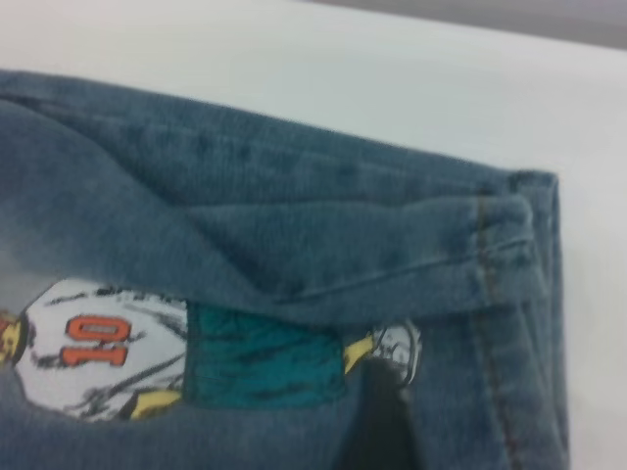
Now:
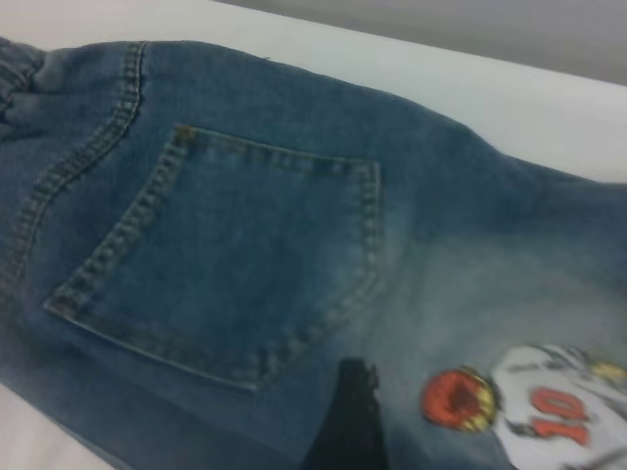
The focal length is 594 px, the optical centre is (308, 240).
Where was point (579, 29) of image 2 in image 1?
out of view
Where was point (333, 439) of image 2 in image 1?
on the gripper
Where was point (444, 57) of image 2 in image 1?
out of view
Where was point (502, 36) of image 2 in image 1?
out of view
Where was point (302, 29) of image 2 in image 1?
out of view
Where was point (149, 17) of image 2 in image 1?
out of view
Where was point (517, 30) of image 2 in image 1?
out of view
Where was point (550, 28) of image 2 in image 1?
out of view
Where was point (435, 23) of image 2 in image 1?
out of view
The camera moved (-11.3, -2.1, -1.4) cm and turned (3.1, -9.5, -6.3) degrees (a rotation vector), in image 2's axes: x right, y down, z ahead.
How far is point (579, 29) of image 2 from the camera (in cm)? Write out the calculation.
In image 1: out of view, so can't triangulate
Depth by eye ≈ 35.8 cm
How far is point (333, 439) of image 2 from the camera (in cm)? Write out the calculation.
In image 1: it moves with the camera, so can't triangulate
Depth by eye ≈ 9.4 cm
